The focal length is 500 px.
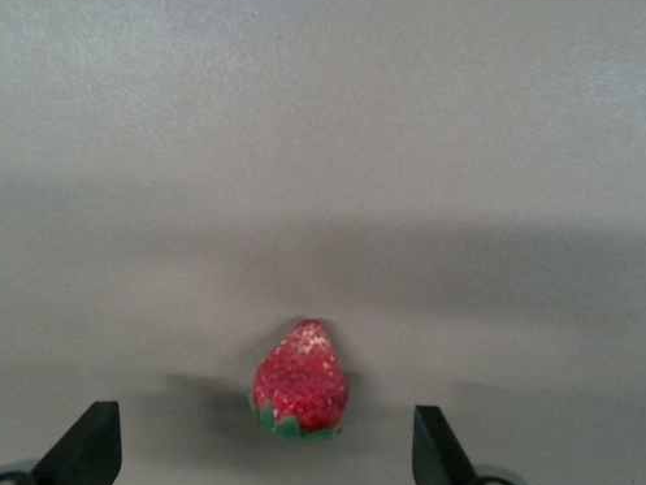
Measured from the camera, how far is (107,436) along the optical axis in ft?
0.457

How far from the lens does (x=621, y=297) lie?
0.560 ft

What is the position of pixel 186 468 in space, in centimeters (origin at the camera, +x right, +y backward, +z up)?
(-5.0, -18.4, -8.3)

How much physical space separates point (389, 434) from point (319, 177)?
0.309 ft

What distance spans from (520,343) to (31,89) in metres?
0.184

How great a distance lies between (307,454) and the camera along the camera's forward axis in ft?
0.597

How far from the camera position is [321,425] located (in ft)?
0.502

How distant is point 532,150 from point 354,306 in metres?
0.077

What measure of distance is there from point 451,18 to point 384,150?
0.045m

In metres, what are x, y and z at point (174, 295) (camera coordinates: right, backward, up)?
(-0.051, -0.172, -0.018)

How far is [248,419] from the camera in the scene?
0.180 m

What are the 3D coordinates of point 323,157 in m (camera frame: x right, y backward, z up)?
(0.000, -0.163, 0.027)

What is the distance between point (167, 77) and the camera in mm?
159

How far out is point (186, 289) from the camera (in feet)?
0.561

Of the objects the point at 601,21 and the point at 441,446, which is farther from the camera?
the point at 601,21

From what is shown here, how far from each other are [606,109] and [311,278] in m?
0.108

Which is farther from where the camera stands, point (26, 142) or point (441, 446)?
point (26, 142)

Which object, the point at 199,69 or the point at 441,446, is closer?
the point at 441,446

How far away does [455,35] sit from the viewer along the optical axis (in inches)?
6.15

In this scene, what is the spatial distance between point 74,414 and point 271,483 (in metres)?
0.076

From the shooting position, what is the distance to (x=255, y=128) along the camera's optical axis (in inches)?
6.36
